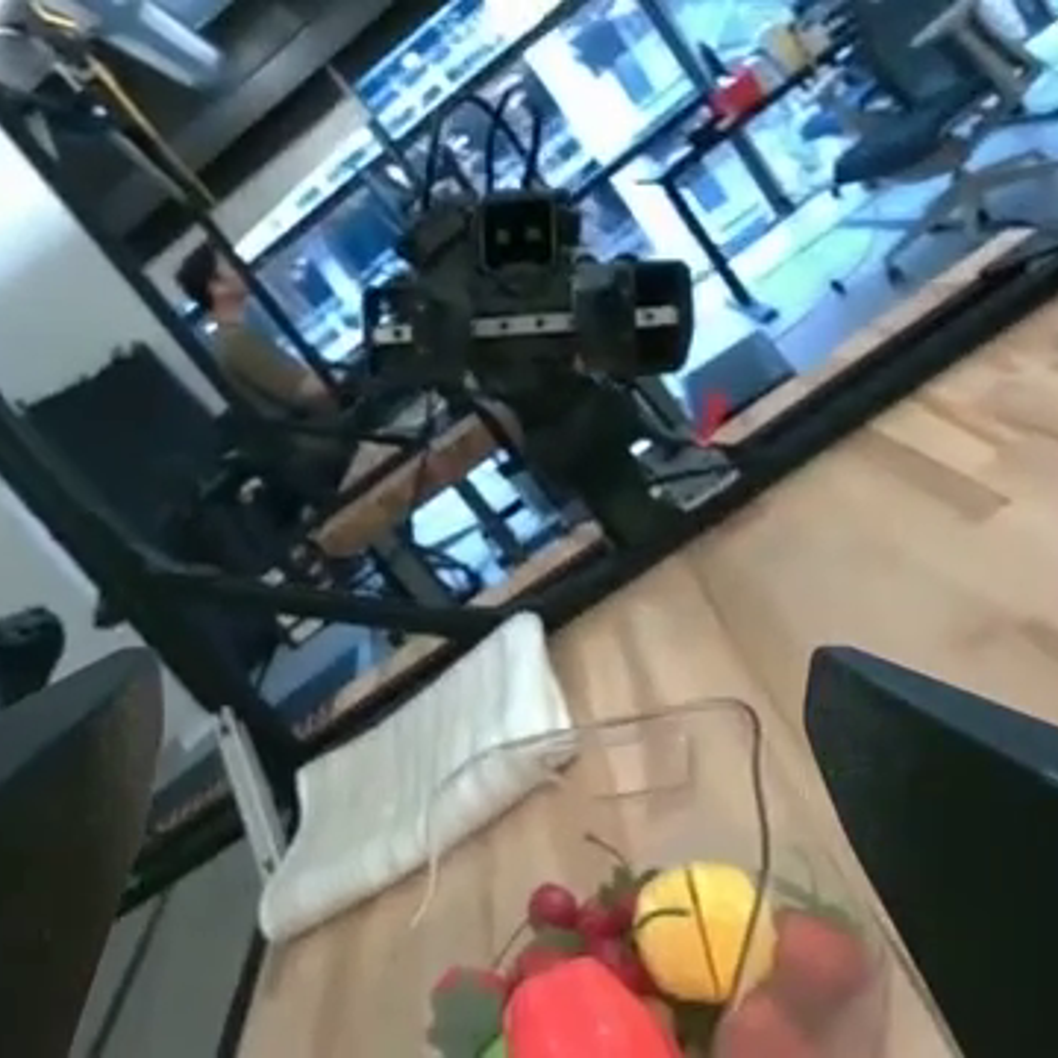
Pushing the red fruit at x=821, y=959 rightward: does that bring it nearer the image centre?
No.
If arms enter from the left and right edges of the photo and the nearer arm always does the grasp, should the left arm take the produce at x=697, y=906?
No.
